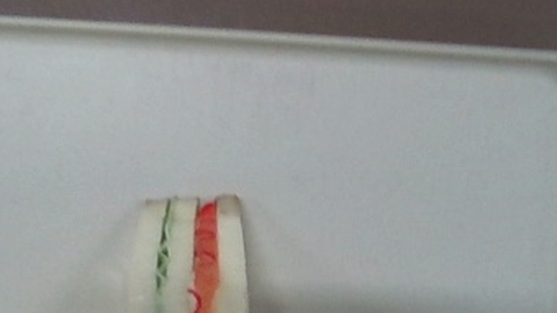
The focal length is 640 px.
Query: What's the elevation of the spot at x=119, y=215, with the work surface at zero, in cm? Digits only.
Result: 0.0
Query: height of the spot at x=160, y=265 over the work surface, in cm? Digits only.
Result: 3.3
